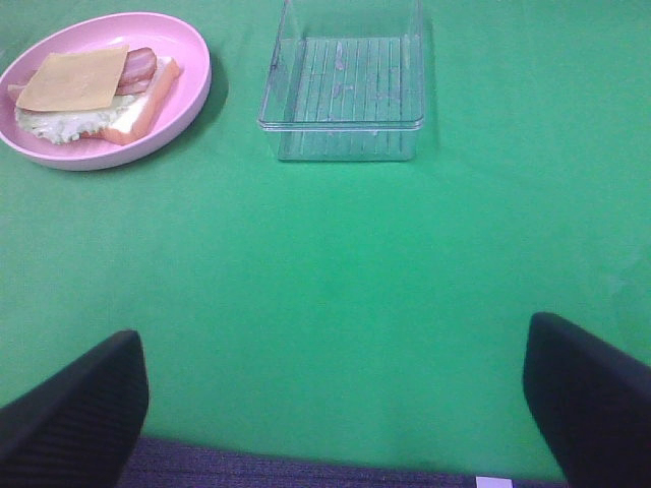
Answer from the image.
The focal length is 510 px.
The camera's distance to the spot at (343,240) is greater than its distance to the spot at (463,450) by 8.8 centimeters.
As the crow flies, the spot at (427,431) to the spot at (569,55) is 36.6 centimeters.
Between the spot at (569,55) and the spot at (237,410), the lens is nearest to the spot at (237,410).
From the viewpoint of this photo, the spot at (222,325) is 35.6 centimeters away.
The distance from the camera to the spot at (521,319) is 33.7 centimeters.
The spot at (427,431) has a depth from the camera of 30.5 centimeters.
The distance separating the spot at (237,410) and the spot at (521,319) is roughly 19.3 centimeters.
